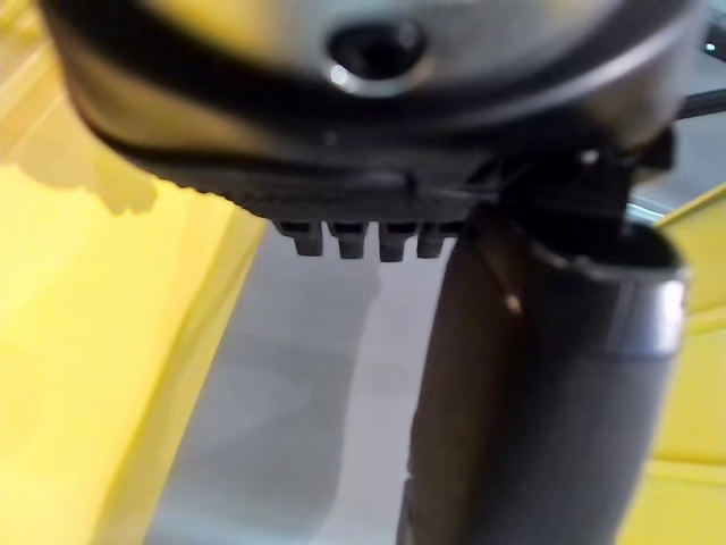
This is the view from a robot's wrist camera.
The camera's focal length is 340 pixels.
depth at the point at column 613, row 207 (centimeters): 4.9
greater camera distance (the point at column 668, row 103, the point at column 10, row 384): point at column 10, row 384
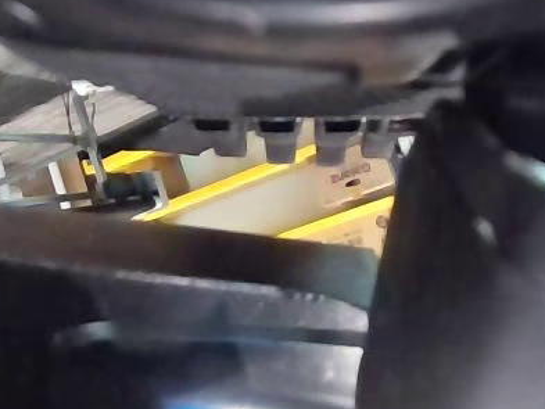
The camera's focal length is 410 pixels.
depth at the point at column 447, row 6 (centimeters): 4.3
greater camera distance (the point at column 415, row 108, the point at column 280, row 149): point at column 280, row 149
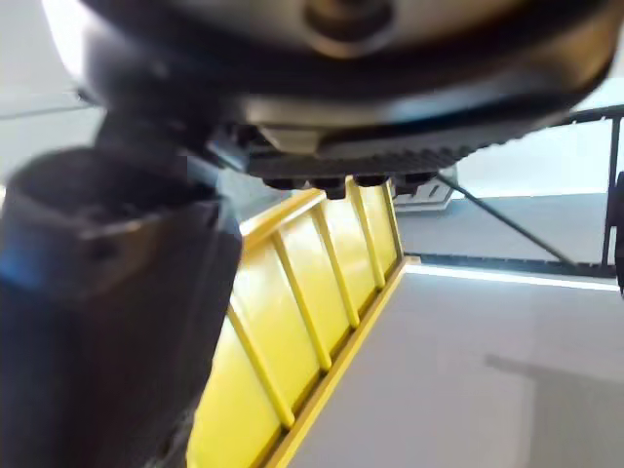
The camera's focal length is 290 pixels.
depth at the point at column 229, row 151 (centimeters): 6.4
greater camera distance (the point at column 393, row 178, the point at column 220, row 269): point at column 393, row 178
